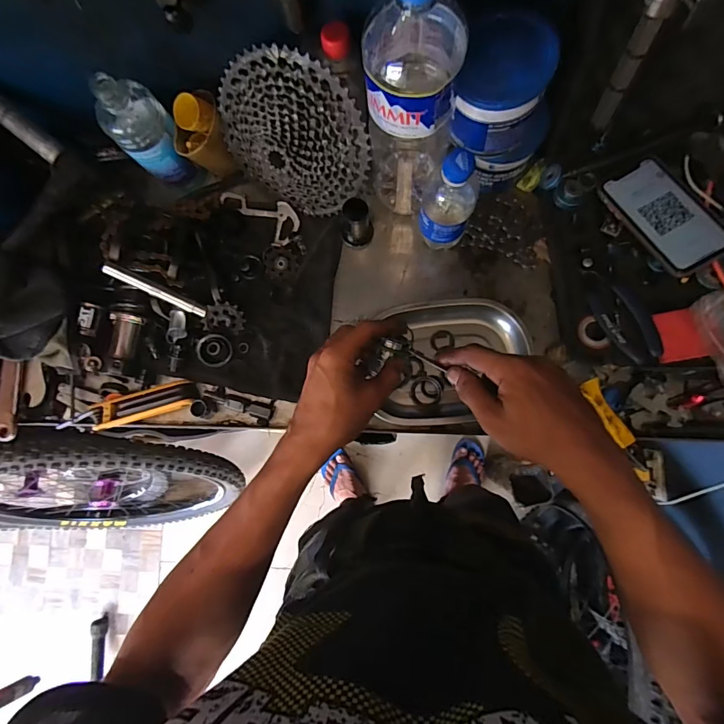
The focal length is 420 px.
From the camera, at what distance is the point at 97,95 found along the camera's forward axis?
1.501ft

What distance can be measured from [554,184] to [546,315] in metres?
0.161

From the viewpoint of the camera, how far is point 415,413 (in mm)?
545

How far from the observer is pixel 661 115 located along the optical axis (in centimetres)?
49.1

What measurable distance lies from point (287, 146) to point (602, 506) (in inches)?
18.54

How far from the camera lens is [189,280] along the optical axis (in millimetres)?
571

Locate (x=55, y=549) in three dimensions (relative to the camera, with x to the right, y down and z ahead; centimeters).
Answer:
(-103.2, 62.9, 141.5)

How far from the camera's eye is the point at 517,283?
56.7 centimetres

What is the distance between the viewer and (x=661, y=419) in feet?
1.680

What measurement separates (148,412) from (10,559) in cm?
141.2

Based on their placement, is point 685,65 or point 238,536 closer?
point 238,536

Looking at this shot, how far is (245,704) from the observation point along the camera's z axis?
22.8 cm

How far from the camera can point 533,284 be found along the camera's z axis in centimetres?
56.4

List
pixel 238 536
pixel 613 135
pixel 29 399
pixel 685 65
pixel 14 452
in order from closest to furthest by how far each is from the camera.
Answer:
pixel 238 536
pixel 685 65
pixel 613 135
pixel 29 399
pixel 14 452

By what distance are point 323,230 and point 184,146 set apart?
0.202 metres

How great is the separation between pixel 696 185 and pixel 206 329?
0.631 m

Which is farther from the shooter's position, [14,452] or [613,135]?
[14,452]

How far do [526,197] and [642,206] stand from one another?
13.8cm

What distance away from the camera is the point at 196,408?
541 millimetres

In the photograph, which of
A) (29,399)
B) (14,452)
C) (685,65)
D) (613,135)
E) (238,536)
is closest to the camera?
(238,536)

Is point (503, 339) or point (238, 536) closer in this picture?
point (238, 536)

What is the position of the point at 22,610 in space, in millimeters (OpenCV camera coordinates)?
(-1128, 825, 1399)

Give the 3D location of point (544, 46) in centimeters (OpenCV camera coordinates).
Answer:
(17.2, -29.8, 39.7)
